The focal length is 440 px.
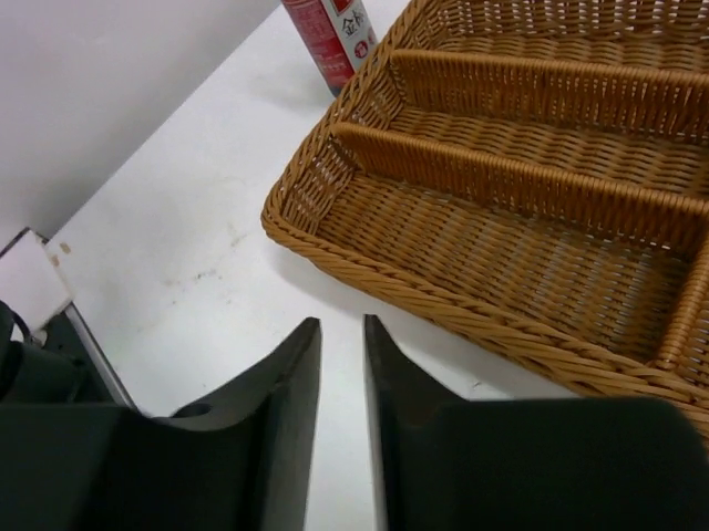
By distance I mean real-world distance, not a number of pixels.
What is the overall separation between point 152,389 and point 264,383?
32.9cm

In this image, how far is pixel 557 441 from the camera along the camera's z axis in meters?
0.032

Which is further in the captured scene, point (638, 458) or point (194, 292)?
point (194, 292)

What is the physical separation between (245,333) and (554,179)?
10.04 inches

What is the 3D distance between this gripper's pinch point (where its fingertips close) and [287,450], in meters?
0.056

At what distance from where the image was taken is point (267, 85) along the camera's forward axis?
1.753 feet

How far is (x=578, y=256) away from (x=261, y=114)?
0.384 meters

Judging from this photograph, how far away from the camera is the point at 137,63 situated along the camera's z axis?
59.9 cm

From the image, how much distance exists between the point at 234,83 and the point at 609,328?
1.719 feet

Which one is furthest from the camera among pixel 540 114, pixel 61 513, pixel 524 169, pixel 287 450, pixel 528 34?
pixel 528 34

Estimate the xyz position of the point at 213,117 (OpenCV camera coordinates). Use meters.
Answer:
(-0.181, -0.192, 0.548)

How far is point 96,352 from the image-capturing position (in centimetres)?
41.9

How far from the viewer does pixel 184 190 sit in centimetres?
49.5

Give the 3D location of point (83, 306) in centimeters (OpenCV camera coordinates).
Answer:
(-29.2, 4.0, 46.3)

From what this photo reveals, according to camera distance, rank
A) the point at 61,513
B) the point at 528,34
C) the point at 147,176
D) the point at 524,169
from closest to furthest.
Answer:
the point at 61,513 → the point at 524,169 → the point at 528,34 → the point at 147,176

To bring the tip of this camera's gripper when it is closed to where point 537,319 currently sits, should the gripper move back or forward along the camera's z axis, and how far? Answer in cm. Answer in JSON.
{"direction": "forward", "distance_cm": 11.8}

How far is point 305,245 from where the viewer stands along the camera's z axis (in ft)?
0.969

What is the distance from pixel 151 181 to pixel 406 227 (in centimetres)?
35.8

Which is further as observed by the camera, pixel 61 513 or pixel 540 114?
pixel 540 114

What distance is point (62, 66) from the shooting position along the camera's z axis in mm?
541

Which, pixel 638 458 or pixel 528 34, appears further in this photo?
pixel 528 34

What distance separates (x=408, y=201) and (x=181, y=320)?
229 millimetres

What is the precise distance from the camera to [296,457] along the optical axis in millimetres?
110

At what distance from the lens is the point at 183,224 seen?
0.465 meters

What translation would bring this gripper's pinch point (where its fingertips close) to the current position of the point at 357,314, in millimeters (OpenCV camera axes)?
(6, 14, 175)

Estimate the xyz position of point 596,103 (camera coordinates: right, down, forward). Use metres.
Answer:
(0.162, -0.112, 0.290)

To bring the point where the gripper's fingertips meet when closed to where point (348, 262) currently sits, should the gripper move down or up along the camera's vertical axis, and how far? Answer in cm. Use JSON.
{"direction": "up", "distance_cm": 2.3}
